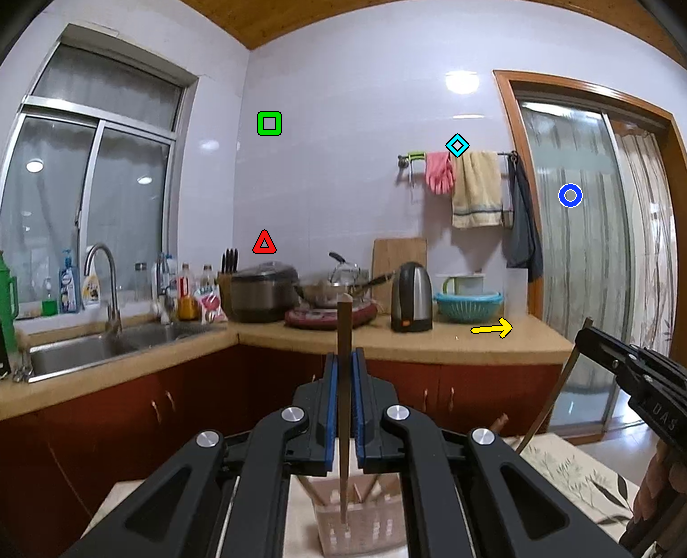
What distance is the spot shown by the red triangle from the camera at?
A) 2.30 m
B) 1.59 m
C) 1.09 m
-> B)
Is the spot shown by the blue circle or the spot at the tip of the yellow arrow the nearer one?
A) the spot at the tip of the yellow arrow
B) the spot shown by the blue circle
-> A)
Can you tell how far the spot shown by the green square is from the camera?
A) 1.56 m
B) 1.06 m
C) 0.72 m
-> A)
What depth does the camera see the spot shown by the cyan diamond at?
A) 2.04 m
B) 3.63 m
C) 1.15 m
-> C)
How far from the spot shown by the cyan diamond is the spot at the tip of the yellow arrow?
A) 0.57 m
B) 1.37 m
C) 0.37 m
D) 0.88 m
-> D)
